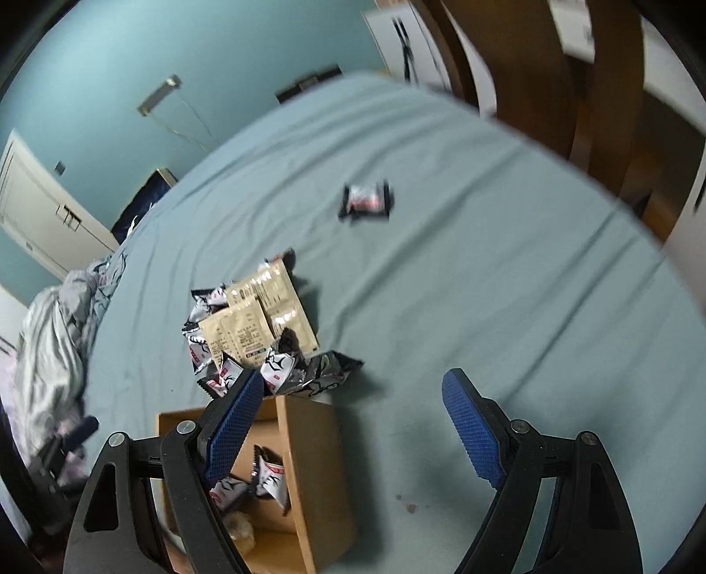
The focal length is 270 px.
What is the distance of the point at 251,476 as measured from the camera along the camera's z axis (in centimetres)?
20.3

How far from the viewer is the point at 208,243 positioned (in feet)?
1.439

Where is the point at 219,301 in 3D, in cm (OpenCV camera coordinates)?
(-15.5, 0.1, 29.2)

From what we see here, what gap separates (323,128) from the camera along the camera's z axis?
48.6cm

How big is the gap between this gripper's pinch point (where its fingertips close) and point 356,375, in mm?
101

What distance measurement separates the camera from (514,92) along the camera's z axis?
11.49 inches

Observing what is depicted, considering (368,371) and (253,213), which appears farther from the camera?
(253,213)

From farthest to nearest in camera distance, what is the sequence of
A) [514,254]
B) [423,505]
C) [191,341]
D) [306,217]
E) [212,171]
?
[212,171]
[306,217]
[191,341]
[514,254]
[423,505]

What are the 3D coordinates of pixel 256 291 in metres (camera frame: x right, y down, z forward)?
(-0.096, -0.009, 0.260)

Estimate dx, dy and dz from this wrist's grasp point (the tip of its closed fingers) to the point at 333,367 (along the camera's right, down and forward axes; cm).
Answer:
(-1.6, 1.6, 8.0)

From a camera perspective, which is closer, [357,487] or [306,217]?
[357,487]

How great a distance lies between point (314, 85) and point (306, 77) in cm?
7.7

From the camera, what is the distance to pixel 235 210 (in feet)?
1.481

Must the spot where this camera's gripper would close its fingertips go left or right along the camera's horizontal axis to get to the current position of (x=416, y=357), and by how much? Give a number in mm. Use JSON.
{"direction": "right", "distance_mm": 50}

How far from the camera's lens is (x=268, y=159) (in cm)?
51.0

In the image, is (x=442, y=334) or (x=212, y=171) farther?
(x=212, y=171)

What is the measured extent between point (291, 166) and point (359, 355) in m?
0.379

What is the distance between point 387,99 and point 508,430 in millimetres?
620

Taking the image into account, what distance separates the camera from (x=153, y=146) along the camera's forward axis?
1.228 meters

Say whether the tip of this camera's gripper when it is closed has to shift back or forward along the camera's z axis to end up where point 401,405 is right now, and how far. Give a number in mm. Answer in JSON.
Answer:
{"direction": "forward", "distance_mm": 70}

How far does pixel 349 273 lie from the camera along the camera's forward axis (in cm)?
27.8

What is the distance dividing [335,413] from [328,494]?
0.071m

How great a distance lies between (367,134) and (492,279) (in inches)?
13.52

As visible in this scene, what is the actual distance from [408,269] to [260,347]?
0.540 feet

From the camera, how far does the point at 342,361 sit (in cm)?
22.0

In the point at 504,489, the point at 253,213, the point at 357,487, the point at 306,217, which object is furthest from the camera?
the point at 253,213

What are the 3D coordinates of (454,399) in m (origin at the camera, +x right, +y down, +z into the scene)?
(0.043, 0.042, 0.104)
